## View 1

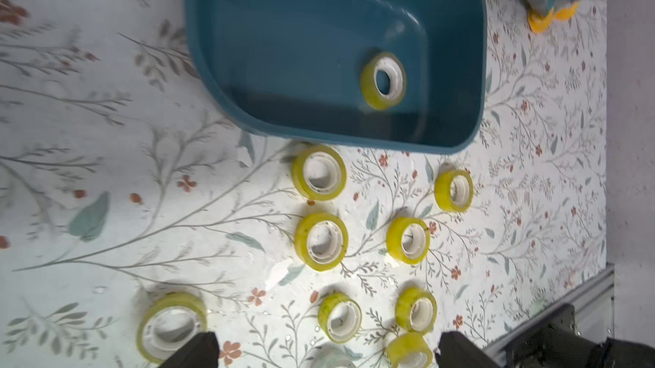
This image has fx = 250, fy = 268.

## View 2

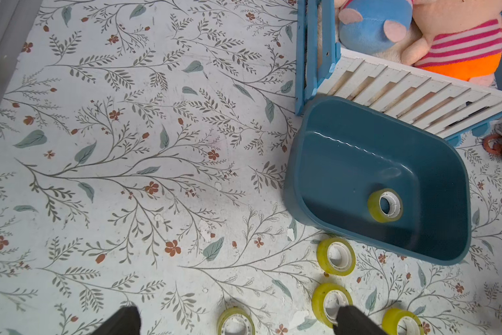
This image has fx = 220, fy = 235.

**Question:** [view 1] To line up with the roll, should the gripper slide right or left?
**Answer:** left

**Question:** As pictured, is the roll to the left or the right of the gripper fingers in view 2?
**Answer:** right

